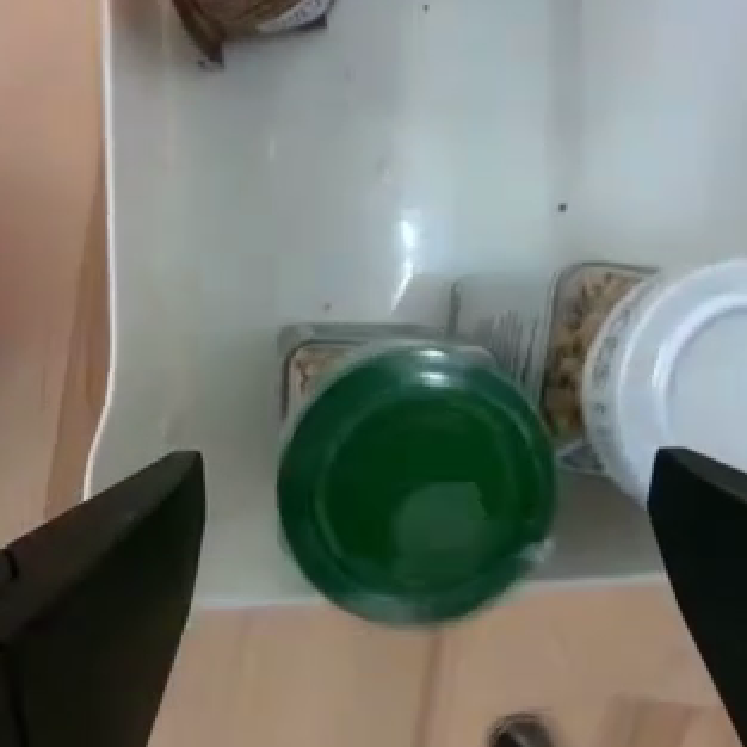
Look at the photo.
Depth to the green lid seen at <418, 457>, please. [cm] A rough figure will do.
12 cm

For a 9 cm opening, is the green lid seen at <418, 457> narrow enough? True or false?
true

